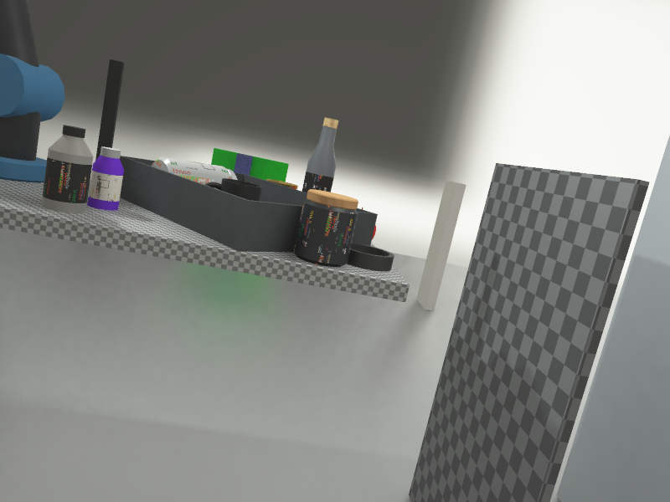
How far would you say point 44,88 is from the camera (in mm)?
1003

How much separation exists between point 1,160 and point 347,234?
62.0 cm

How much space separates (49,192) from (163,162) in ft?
0.78

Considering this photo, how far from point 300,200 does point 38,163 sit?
0.48 metres

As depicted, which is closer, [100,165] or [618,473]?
[100,165]

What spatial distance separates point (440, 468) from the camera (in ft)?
4.47

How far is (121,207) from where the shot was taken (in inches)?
37.56

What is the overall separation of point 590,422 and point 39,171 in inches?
60.27

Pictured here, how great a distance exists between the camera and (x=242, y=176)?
4.186 ft

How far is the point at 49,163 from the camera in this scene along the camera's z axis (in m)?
0.81

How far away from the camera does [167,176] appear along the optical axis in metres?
0.94

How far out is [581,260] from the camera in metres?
0.95

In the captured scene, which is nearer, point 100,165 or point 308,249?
point 308,249

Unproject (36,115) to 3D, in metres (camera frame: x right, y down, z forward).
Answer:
(-0.536, -0.244, 1.013)

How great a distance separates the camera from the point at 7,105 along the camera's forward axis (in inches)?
37.72

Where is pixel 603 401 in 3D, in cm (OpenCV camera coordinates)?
(74.8, 41.9, 157.3)

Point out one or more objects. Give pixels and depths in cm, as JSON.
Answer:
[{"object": "jar", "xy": [326, 228], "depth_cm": 82.8}, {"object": "bottle", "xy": [106, 180], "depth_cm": 89.6}]

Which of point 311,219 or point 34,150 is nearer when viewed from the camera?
point 311,219
